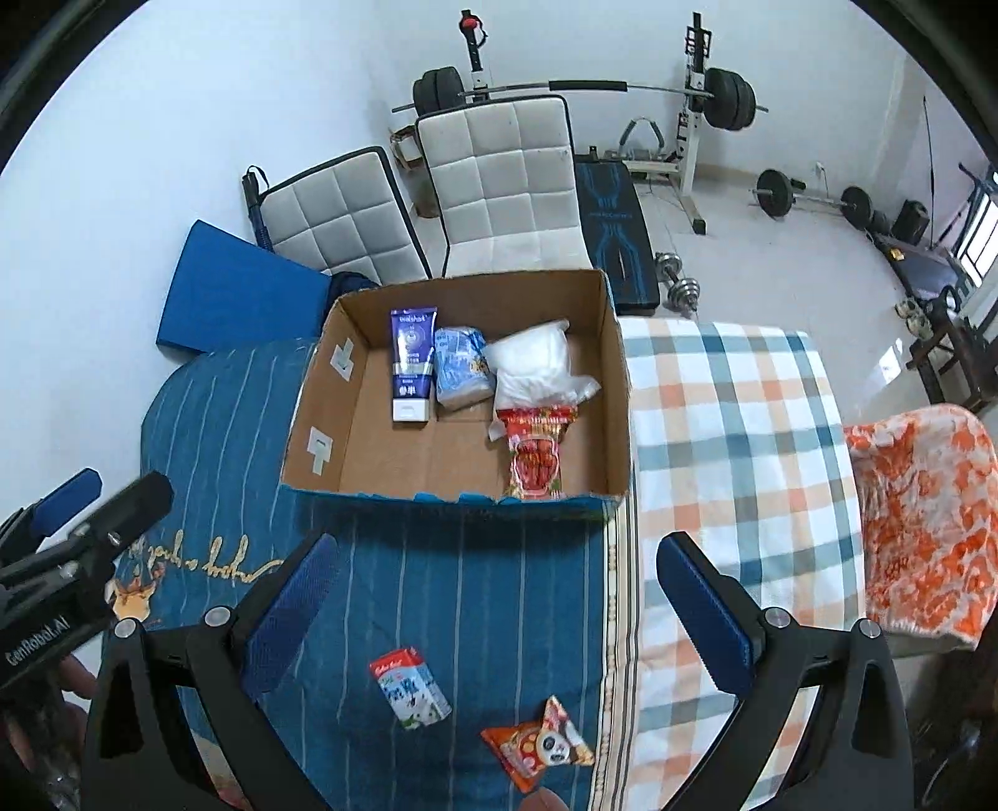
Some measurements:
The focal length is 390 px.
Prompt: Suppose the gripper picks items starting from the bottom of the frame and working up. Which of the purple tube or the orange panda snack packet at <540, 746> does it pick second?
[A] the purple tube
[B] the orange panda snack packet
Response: [A] the purple tube

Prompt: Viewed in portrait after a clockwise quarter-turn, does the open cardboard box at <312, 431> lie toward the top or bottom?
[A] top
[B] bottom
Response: [A] top

